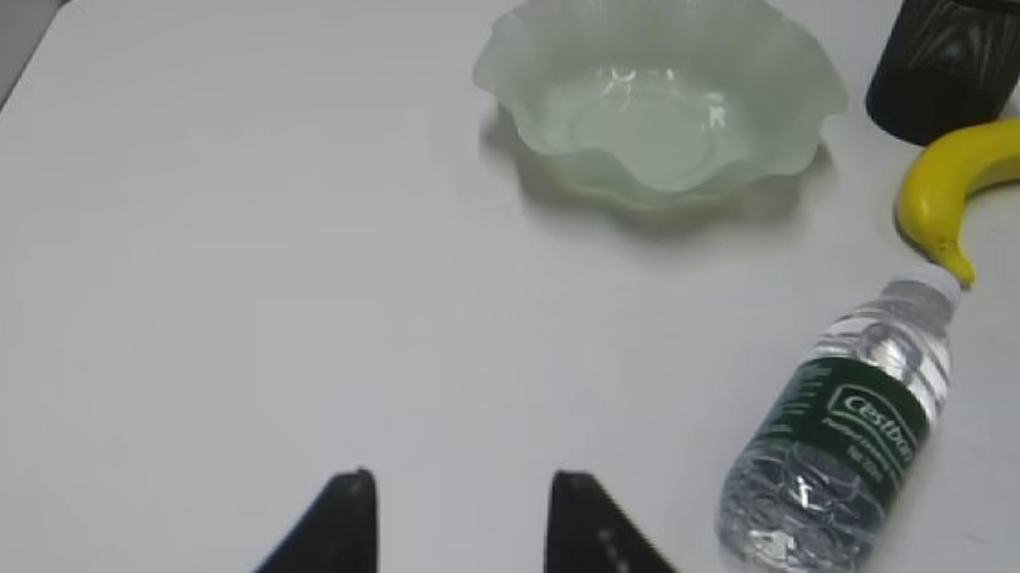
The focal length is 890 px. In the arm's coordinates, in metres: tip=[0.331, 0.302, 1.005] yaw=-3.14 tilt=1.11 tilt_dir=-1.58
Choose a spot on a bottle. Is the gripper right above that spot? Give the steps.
Bottle: pixel (848, 439)
Where the gripper would land: below the image
Gap right in the image: about 0.161 m
Gap up in the image: about 0.139 m
Image right, in the arm's axes = (cos(yaw), sin(yaw)) = (cos(-3.14), sin(-3.14)) = (-1.000, -0.002)
Image up, in the arm's axes = (-sin(yaw), cos(yaw)) = (0.002, -1.000)
Move = gap right * image right + gap up * image up = 0.161 * (-1.000, -0.002) + 0.139 * (0.002, -1.000) = (-0.161, -0.139) m
Goal = tip + move = (0.331, 0.302) + (-0.161, -0.139) = (0.170, 0.163) m
Length of the move = sqrt((-0.161)^2 + (-0.139)^2) = 0.213 m
Lined up (within 0.02 m)? 0.213 >= 0.02, so no
